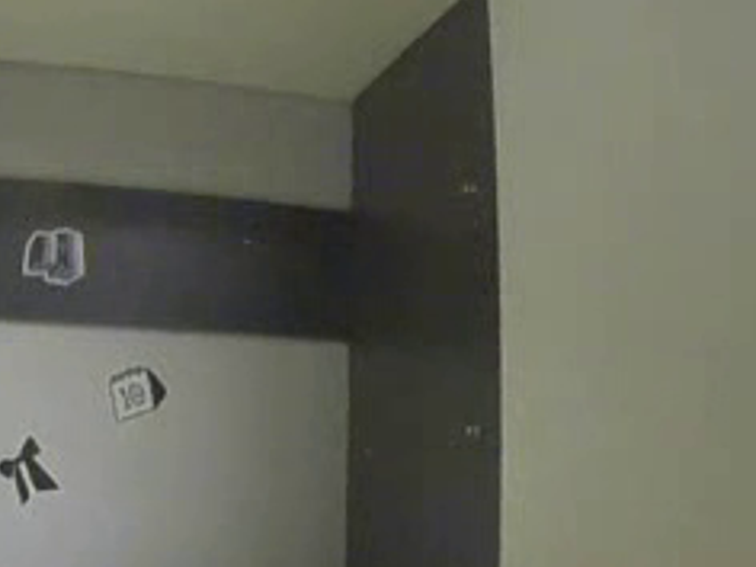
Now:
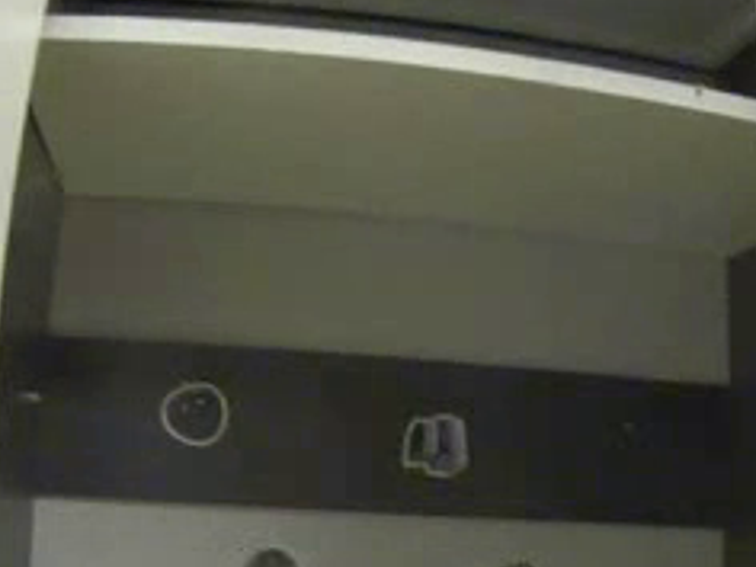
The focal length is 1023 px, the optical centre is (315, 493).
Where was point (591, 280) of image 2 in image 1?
[213, 115]
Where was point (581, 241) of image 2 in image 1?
[206, 82]
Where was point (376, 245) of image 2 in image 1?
[11, 85]
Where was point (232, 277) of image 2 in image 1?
out of view
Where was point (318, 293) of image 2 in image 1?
out of view
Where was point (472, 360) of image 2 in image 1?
[94, 183]
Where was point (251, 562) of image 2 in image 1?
out of view
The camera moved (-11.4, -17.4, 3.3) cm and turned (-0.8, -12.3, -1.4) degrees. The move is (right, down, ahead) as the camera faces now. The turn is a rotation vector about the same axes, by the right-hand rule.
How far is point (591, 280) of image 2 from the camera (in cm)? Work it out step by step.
In image 1: (213, 115)
Lens distortion: too large to triangulate
Depth by eye ≈ 73.4 cm
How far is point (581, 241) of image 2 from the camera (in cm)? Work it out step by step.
In image 1: (206, 82)
Lens distortion: too large to triangulate
Depth by eye ≈ 73.3 cm
